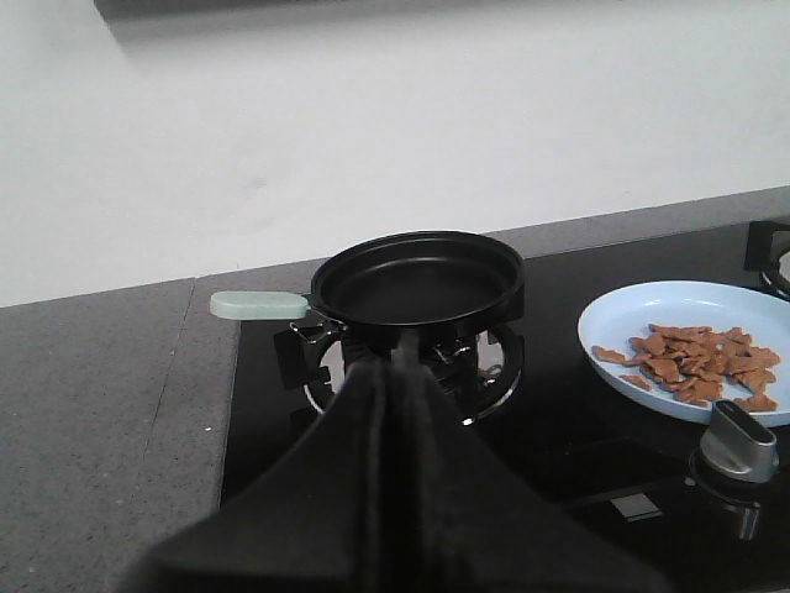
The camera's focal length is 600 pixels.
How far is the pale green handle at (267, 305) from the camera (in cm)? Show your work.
True size ≈ 6.4 cm
Endpoints: (210, 305), (307, 305)
Apparent size = 307 - 210 = 97 px
Distance = focal length · true size / apparent size = 600 · 6.4 / 97 = 39.6 cm
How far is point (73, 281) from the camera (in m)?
0.70
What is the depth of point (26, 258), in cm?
67.9
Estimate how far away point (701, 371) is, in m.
0.45
